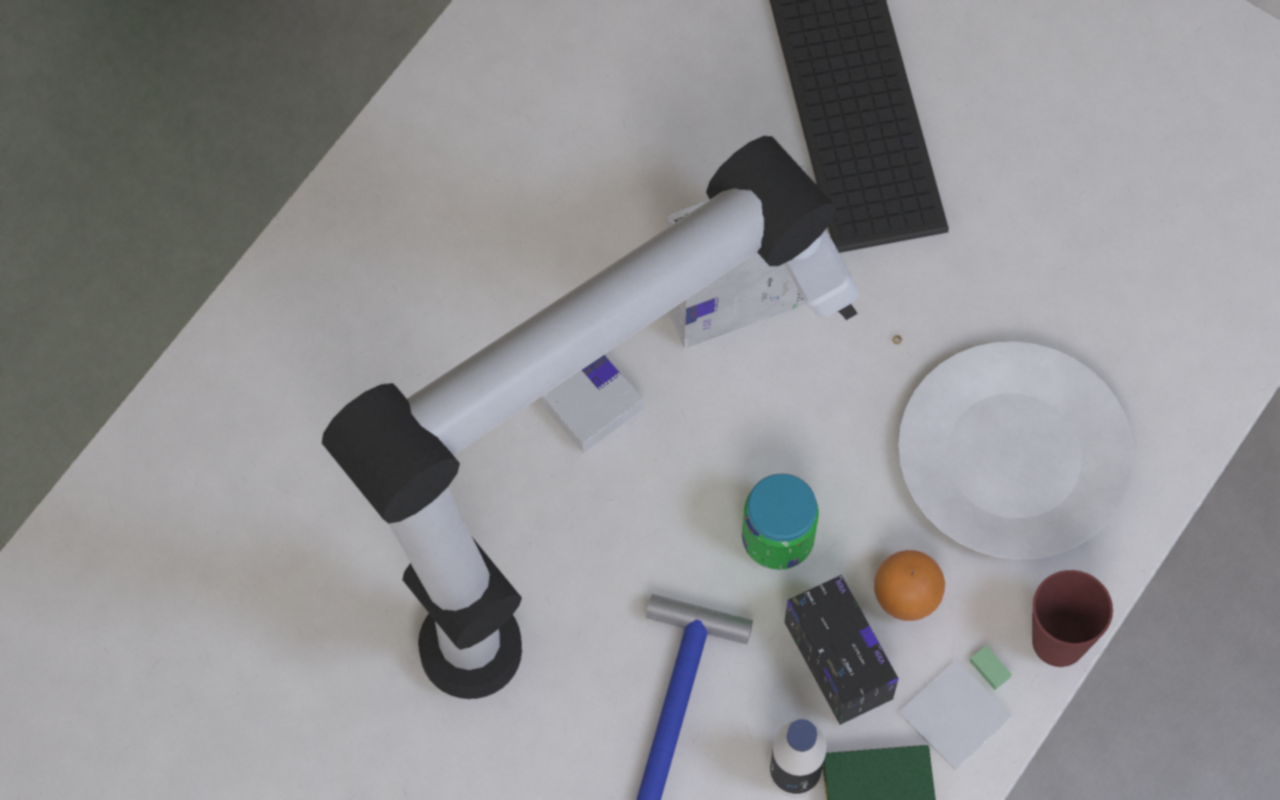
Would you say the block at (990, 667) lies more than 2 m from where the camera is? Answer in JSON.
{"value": true}
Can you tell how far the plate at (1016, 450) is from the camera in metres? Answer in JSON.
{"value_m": 3.33}
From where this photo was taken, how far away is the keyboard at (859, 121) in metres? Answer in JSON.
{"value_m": 3.47}
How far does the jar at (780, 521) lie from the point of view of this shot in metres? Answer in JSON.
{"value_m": 3.20}
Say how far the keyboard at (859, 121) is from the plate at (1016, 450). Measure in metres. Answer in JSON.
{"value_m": 0.42}
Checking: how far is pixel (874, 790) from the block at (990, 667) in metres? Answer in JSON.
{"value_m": 0.19}
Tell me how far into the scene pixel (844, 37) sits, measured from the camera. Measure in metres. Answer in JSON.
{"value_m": 3.51}
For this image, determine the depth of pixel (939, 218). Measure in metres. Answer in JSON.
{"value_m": 3.43}
